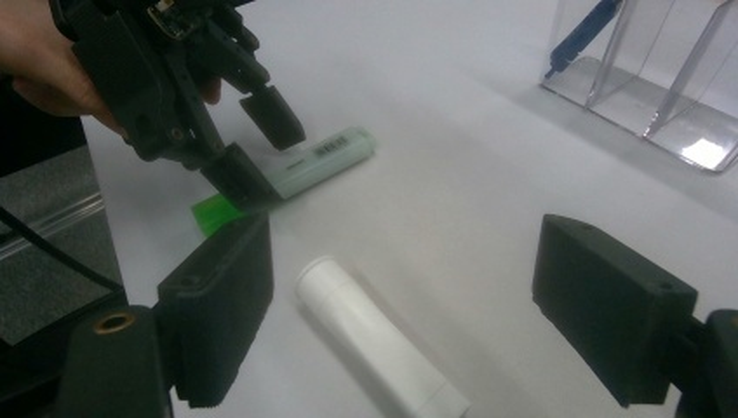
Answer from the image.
**Give the depth of the pen seen at (580, 35) relative to the camera. (in centimetres) No need to be exact.**
23

**Quick one: the point at (531, 105) or the point at (390, 296), which is farther out from the camera?**
point at (531, 105)

**Work out how far the point at (530, 161) is from the camera's viewpoint. (in centimetres) No need to be exact.**
24

**Is the camera more than 6cm away from the point at (387, 380)? True or false?**
true

**Let me know whether the point at (77, 72) is farther from the camera than 30cm. True or false?**
false

**The pen seen at (580, 35) is how far from the point at (174, 180)? (in centimetres) No need to be exact.**
28

**Give me the depth of the point at (174, 180). (in centimetres) No need to be exact.**
26

